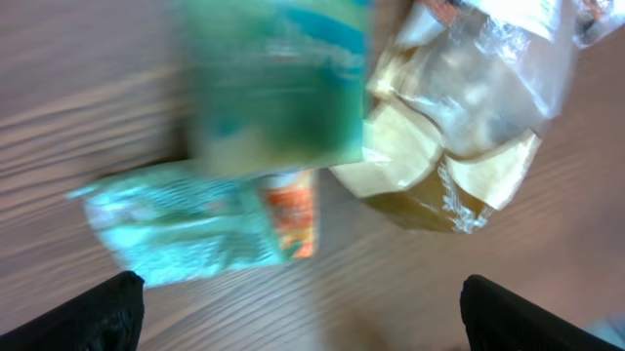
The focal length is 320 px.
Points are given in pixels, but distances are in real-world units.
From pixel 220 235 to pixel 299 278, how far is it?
7.9 cm

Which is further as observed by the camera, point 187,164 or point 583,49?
point 583,49

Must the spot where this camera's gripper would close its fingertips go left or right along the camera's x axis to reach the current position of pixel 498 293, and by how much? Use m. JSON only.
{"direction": "right", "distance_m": 0.049}

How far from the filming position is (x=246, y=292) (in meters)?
0.243

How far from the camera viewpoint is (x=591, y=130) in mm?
281

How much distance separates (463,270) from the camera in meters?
0.300

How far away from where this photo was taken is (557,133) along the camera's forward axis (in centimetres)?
27.1

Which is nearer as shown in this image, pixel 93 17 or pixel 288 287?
pixel 93 17

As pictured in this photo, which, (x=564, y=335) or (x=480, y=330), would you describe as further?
(x=480, y=330)

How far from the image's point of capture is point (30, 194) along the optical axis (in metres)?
0.180

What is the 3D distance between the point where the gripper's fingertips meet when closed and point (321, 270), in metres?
0.166

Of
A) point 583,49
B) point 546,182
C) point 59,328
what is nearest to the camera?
point 59,328

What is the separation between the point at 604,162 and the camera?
300 millimetres

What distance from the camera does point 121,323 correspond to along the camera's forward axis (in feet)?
0.261

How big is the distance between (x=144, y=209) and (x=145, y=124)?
0.052 meters

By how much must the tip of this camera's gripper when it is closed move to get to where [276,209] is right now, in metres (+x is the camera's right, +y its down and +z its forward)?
(-0.021, -0.012, 0.113)

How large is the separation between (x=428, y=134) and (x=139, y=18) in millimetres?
167

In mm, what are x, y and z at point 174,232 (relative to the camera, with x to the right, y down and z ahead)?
(-87, 37, 202)

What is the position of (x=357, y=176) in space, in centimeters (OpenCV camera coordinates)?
(2.6, 0.1, 17.4)

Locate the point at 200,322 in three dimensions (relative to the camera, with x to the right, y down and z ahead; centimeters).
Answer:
(-8.4, 11.4, 24.2)

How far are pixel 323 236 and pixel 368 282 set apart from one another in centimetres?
6.8

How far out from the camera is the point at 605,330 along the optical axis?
412 millimetres

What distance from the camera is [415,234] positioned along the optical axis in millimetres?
267

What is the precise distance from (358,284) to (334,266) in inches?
1.28

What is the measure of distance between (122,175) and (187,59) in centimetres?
7.9

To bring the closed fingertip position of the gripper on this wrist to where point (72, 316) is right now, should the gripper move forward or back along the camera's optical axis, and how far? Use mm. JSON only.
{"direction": "back", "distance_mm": 29}

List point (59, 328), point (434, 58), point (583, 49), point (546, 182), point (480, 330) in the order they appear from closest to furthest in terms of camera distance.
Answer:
point (59, 328) → point (480, 330) → point (434, 58) → point (583, 49) → point (546, 182)
